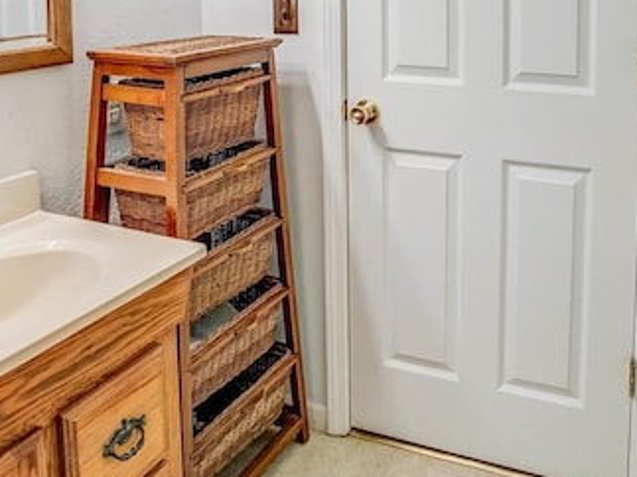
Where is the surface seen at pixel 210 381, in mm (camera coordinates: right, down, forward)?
(-249, 328, 2158)

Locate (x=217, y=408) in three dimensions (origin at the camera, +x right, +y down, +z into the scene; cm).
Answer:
(-24, 41, 224)

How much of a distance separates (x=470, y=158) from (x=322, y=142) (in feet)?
1.33

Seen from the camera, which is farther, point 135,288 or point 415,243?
point 415,243

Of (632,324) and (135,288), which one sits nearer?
(135,288)

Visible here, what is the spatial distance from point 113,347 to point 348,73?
3.51ft

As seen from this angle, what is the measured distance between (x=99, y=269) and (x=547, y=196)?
1.08m

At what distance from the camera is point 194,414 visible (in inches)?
87.0

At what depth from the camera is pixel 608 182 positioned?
2119 mm

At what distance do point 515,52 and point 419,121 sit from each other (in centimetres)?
30

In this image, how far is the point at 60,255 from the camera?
1821 mm

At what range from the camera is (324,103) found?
2.41 meters

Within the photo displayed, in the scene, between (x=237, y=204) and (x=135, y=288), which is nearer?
(x=135, y=288)

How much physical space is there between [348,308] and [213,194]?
2.06ft

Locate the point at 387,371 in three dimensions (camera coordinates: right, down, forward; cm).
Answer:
(19, 36, 254)

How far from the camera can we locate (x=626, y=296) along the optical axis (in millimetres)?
2166

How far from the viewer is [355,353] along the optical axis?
8.45 feet

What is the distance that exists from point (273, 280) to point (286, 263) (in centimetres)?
7

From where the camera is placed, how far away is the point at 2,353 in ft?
4.40

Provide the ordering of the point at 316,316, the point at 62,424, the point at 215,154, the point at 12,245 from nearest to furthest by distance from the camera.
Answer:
the point at 62,424
the point at 12,245
the point at 215,154
the point at 316,316

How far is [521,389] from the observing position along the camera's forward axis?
7.78 feet

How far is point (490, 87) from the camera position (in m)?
2.20

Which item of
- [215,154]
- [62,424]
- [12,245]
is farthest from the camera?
[215,154]
